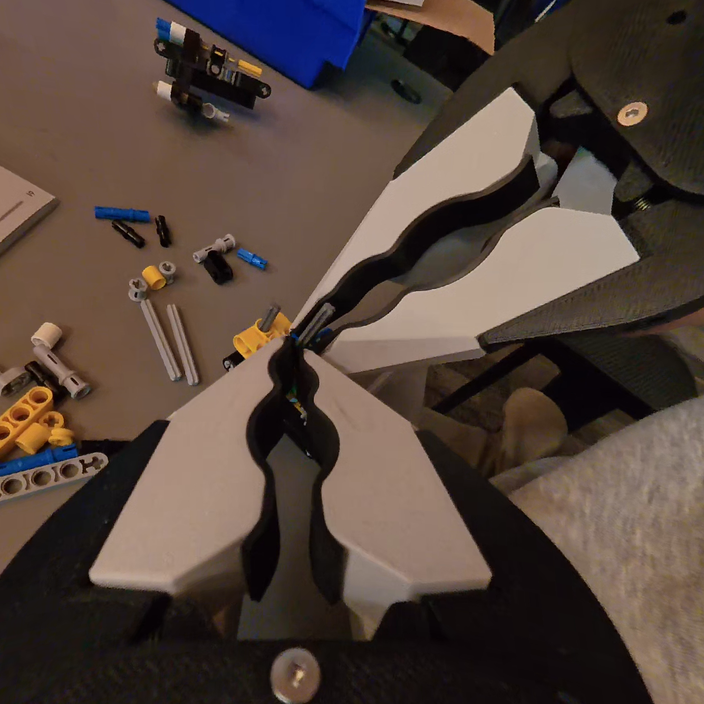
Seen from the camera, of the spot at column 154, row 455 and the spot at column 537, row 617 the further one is the spot at column 154, row 455.
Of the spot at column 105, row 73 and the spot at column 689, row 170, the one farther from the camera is the spot at column 105, row 73.
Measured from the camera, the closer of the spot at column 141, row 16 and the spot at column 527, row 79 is the spot at column 527, row 79.
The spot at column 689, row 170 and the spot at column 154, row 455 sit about 13.3 centimetres from each other.
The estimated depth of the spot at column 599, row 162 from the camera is 13.7 centimetres.
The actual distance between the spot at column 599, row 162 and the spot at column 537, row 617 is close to 12.7 centimetres.
